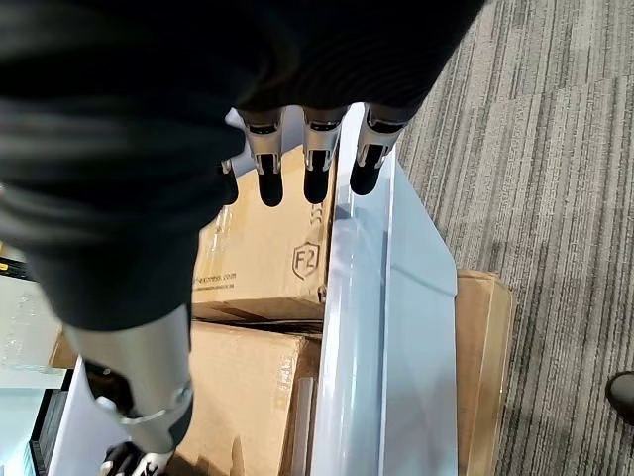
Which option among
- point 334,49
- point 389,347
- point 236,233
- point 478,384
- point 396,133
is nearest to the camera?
point 334,49

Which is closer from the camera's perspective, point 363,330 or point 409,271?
point 363,330

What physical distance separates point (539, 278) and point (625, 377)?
0.179 meters

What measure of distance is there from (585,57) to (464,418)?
0.742m

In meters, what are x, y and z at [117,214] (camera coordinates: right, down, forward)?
(-0.029, -0.006, 0.050)

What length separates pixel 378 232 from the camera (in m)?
0.185

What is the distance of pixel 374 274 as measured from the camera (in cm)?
17.2

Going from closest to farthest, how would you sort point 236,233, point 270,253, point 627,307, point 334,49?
point 334,49
point 270,253
point 236,233
point 627,307

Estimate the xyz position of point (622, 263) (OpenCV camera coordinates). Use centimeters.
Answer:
(50.6, 1.6, 49.0)

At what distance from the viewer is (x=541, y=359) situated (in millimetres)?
508

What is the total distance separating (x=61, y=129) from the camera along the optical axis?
0.140ft

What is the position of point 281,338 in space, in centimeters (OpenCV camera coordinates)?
(-1.6, 6.8, 24.8)

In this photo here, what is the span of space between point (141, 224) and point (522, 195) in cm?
72.2

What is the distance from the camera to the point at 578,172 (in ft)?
1.856

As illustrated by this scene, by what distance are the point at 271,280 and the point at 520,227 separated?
0.568m

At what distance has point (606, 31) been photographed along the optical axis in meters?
0.609

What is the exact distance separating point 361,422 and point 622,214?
0.637 meters

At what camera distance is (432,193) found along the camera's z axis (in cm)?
71.5

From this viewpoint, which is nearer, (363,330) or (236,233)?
(363,330)

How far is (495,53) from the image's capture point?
74.0 centimetres

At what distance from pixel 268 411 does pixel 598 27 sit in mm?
940

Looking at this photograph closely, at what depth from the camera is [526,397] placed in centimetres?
50.2
